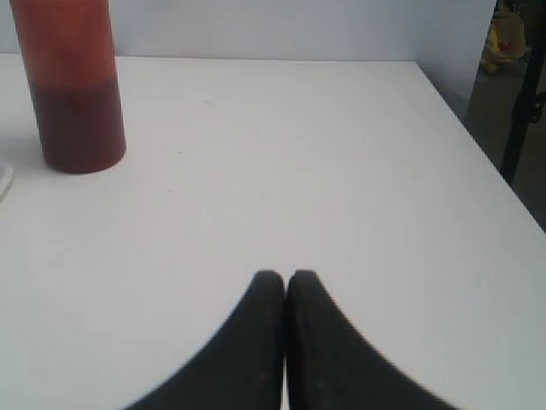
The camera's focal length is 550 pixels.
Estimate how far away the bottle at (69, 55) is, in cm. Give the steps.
Real size ≈ 6.9 cm
Edge pixels: (24, 65), (112, 46)
Size in pixels = √((112 - 24)² + (65 - 46)²) = 90 px
Depth = focal length × real size / size in pixels = 550 × 6.9 / 90 = 42.2 cm
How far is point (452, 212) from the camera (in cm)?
45.7
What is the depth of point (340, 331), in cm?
9.5
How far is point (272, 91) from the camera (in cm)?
64.1
